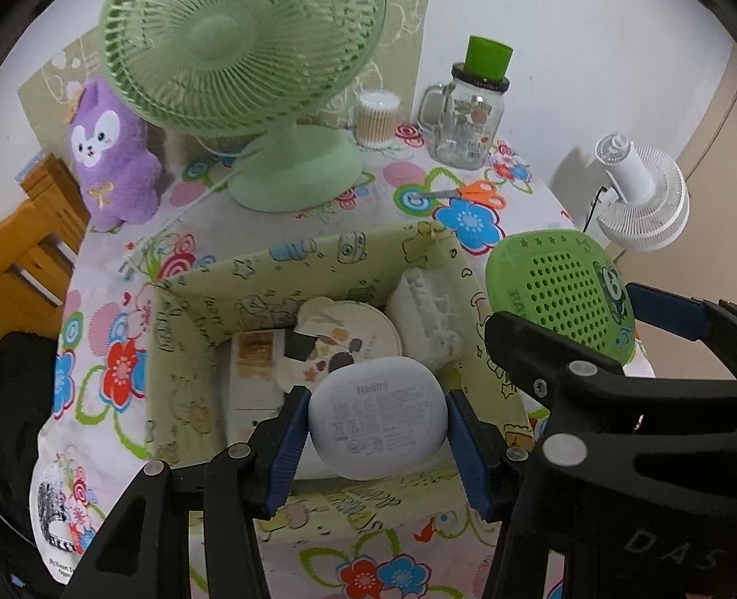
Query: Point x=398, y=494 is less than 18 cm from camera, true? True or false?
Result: True.
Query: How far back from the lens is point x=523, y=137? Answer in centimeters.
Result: 51.4 cm.
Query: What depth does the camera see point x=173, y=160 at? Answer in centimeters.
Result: 35.8 cm.
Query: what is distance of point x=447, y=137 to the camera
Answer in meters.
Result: 0.341 m.
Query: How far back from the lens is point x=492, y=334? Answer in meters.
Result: 0.096 m.
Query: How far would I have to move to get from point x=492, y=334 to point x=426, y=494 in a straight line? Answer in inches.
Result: 3.3 in.
